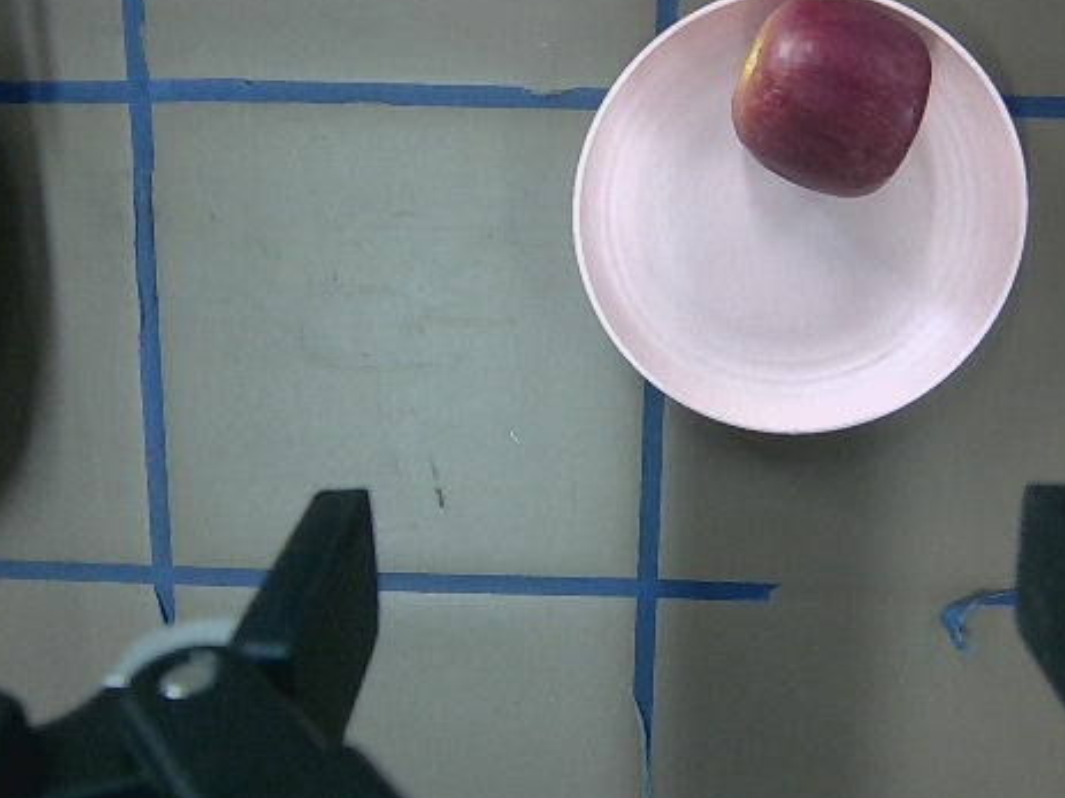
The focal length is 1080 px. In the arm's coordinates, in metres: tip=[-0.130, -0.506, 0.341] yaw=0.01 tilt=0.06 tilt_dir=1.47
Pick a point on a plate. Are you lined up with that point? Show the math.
Plate: pixel (785, 307)
Where the gripper would land: (654, 235)
Gap right in the image ≈ 0.061 m
Gap up in the image ≈ -0.035 m
Image right, in the arm's axes = (cos(yaw), sin(yaw)) = (cos(0.01), sin(0.01)) = (1.000, 0.010)
Image up, in the arm's axes = (-sin(yaw), cos(yaw)) = (-0.010, 1.000)
Move = gap right × image right + gap up × image up = 0.061 × (1.000, 0.010) + (-0.035) × (-0.010, 1.000) = (0.061, -0.034) m
New position = tip + move = (-0.130, -0.506) + (0.061, -0.034) = (-0.069, -0.540) m
Length of the move = √(0.061² + (-0.034)²) = 0.070 m
Lined up (within 0.02 m)? 0.070 ≥ 0.02, so no
